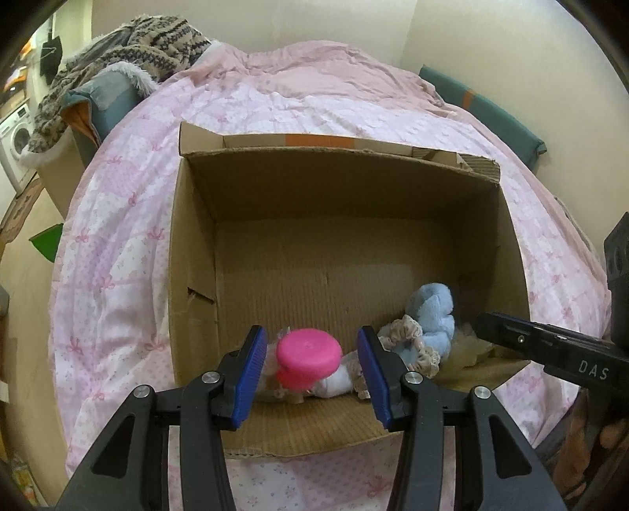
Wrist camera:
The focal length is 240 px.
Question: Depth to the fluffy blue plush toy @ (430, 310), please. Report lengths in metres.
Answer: 0.179 m.

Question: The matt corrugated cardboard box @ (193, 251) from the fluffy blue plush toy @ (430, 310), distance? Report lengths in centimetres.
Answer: 18.6 cm.

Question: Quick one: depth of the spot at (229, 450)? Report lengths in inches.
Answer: 3.9 in.

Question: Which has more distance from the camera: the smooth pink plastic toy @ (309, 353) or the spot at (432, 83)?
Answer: The spot at (432, 83).

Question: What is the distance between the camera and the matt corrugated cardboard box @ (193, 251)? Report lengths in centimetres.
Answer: 15.1 cm.

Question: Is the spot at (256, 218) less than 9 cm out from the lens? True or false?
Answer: False.

